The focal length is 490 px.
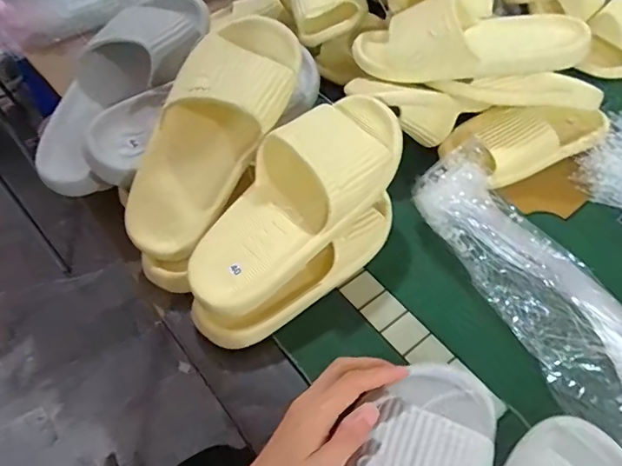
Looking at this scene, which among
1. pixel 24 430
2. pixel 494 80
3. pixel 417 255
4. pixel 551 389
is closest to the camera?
pixel 551 389

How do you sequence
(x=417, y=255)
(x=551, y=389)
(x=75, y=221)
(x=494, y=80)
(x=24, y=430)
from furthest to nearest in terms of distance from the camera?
(x=75, y=221) > (x=24, y=430) > (x=494, y=80) > (x=417, y=255) > (x=551, y=389)

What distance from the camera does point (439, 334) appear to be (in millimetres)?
469

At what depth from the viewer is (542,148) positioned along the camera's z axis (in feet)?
1.939

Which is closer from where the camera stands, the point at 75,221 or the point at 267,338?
the point at 267,338

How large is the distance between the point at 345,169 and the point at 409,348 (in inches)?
7.15

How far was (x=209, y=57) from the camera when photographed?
1.612 ft

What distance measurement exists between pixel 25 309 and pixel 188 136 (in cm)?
109.5

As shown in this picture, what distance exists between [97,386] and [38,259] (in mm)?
411

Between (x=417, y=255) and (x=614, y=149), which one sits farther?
(x=614, y=149)

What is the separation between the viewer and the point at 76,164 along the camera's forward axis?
0.517 m

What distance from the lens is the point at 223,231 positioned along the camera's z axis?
0.465 metres

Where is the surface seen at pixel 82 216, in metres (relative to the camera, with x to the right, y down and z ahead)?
(-0.755, -0.053, 1.599)

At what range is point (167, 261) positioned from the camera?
485 millimetres

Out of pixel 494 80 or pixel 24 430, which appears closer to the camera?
pixel 494 80

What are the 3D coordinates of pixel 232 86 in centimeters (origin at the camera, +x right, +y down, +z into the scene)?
(-7.6, -14.1, 46.7)

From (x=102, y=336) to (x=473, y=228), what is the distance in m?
1.082

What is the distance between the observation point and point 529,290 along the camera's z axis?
19.12 inches

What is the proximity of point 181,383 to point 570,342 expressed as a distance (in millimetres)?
935

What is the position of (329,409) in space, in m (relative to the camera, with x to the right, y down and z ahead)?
(0.014, 0.129, 0.353)

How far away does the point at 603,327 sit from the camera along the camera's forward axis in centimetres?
45.7

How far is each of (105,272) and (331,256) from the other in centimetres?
101.9

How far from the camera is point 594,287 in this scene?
1.577ft
